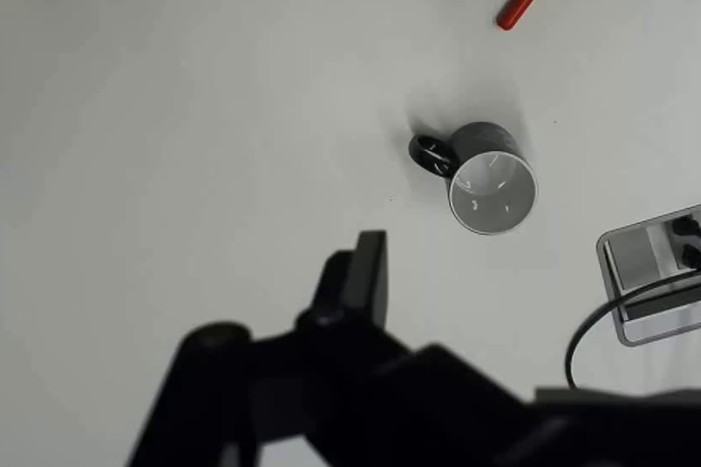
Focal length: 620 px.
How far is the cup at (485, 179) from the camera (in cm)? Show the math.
Physical size ≈ 11.4 cm
Opposite edges: (452, 134), (518, 224)
Size in the image = sqrt((518 - 452)^2 + (224 - 134)^2) = 112 px
Depth = focal length * physical size / size in the image = 620 * 11.4 / 112 = 63.1 cm
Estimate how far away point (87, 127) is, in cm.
63.3
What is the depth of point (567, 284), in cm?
71.4
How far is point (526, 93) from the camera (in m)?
0.634
